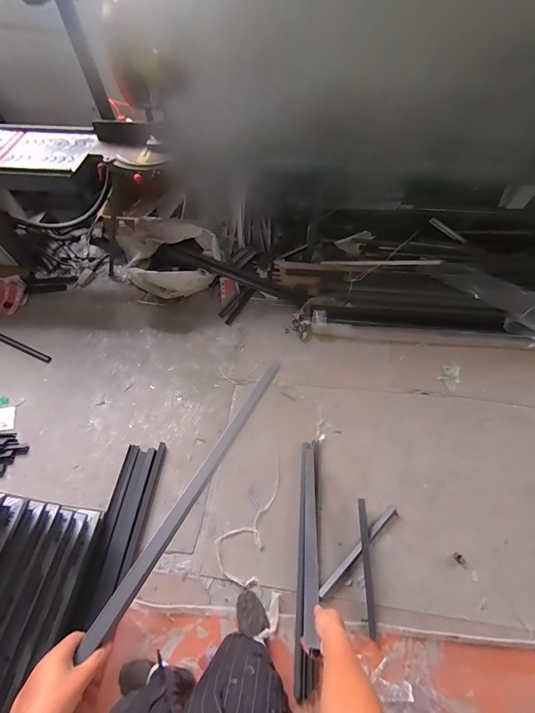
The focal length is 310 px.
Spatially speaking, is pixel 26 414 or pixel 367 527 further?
pixel 26 414

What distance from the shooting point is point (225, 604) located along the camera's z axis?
3.778 feet

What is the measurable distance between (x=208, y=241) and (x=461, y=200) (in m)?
1.685

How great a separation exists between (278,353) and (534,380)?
1.312 m

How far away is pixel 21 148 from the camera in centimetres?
149.3

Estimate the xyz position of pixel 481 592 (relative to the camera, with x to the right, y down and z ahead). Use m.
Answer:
(0.807, 0.892, 1.172)

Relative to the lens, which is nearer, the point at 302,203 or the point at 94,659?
the point at 94,659

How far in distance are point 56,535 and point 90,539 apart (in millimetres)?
162

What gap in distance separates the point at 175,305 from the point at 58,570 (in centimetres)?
131.9

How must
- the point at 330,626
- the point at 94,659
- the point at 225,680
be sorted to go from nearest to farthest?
1. the point at 94,659
2. the point at 225,680
3. the point at 330,626

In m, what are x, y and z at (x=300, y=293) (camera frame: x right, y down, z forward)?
(0.191, -0.372, 1.823)

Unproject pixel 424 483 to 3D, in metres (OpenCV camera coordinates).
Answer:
(0.685, 0.555, 1.359)

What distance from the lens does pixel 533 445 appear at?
4.748 ft

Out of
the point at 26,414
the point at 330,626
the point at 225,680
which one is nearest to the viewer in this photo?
the point at 225,680

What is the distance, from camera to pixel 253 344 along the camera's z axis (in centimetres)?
170.3

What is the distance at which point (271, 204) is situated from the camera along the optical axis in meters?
2.145

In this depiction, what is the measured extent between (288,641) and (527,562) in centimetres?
99.1

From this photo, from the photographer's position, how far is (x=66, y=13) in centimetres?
133.9

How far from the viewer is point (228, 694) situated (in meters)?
0.441

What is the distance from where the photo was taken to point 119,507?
128.8 centimetres

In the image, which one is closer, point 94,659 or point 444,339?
point 94,659

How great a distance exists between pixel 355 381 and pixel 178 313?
1.083 meters

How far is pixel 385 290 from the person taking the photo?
169.9 centimetres
